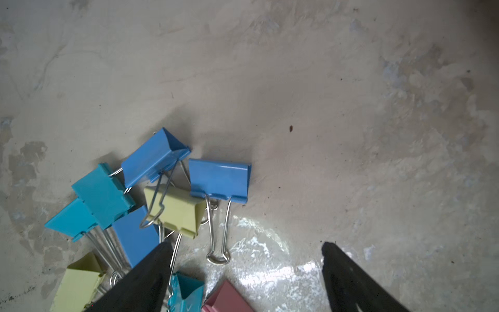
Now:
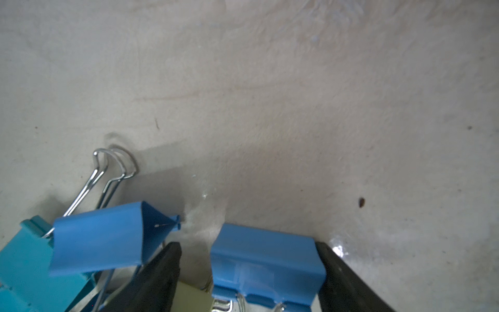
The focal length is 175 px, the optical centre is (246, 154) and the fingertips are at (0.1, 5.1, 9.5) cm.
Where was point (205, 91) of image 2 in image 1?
[199, 73]
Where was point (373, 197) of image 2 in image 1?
[297, 125]
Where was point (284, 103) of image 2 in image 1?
[243, 76]
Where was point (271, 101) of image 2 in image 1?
[236, 75]
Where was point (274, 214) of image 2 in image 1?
[242, 142]
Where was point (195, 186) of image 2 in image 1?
[195, 130]
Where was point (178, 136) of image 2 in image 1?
[184, 101]
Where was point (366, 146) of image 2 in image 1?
[289, 95]
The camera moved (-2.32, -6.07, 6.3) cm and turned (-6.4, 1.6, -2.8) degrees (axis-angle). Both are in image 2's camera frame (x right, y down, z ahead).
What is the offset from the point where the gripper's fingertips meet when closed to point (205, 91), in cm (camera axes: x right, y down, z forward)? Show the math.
Match in image 1: (199, 73)
Lens distortion: small, but non-square pixels can throw off triangulation
Depth ~ 9.4 cm
Right of the camera ~ -2.2 cm
Down from the camera ~ -3.2 cm
From the fingertips = (right, down, depth) - fingertips = (-2.2, -3.2, 9.4) - (0.1, 5.1, 9.5) = (-2.3, -8.3, -0.1) cm
Between the fingers? no
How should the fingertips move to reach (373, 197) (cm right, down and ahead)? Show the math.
Match in image 1: (297, 125)
Lens distortion: small
Corrected for the turn = (297, 125) rotated by (6.4, -1.6, 2.8) degrees = (295, 107)
Parallax in y = 107 - 197 = -90 px
Pixels from centre = 107 - 154 = -47 px
Depth = (focal length * move down - pixels from centre * move ahead) / parallax = (175 * (-6.07) - (-47) * 6.3) / (-90) = (-1062.25 - (-296.1)) / (-90) = -766.15 / (-90) = 8.5 cm
Right of the camera ~ 6.2 cm
Down from the camera ~ 1.9 cm
From the fingertips = (right, down, depth) - fingertips = (6.2, 1.9, 8.5) - (0.1, 5.1, 9.5) = (6.1, -3.2, -1.0) cm
Between the fingers? no
